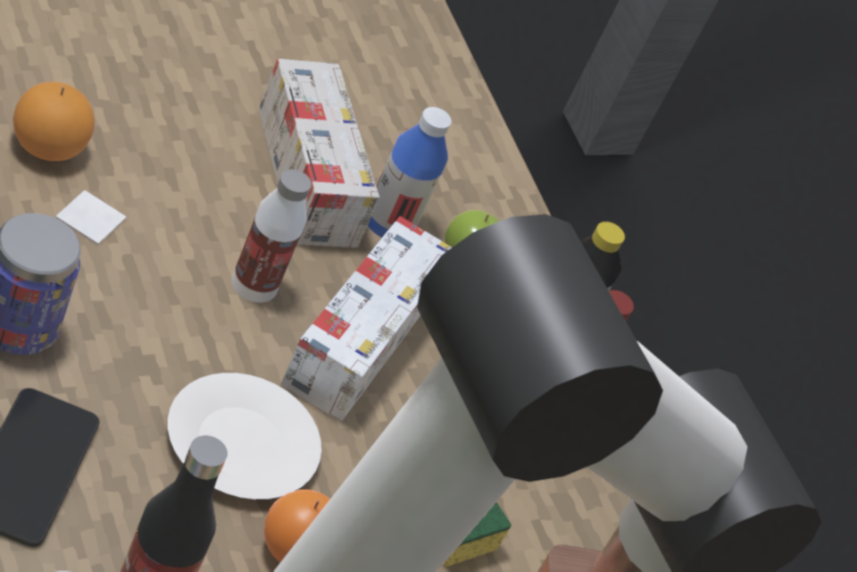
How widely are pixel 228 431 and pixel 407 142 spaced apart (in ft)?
1.22

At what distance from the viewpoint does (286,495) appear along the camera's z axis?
1836mm

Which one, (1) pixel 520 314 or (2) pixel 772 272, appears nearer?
(1) pixel 520 314

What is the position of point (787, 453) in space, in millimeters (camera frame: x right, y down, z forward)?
(580, 270, 3351)

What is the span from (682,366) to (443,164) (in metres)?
1.37

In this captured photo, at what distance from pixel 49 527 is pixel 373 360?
0.35 meters

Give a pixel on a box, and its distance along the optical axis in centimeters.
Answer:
(363, 321), 198.8 centimeters

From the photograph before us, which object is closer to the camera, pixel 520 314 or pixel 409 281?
pixel 520 314

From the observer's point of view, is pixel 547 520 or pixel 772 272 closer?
pixel 547 520

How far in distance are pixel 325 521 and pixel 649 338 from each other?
7.167 ft

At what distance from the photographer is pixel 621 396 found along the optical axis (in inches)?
45.78

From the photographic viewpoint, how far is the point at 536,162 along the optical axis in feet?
11.94

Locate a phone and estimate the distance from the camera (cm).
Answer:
(39, 461), 183.0 cm

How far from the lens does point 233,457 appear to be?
75.21 inches

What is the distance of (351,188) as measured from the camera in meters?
2.10

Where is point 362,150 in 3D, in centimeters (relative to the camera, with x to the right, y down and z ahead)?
(-6.8, -14.0, 214.4)

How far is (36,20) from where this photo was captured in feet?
7.32

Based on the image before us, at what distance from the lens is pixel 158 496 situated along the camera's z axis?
1.66 metres

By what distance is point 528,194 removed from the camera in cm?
230.5
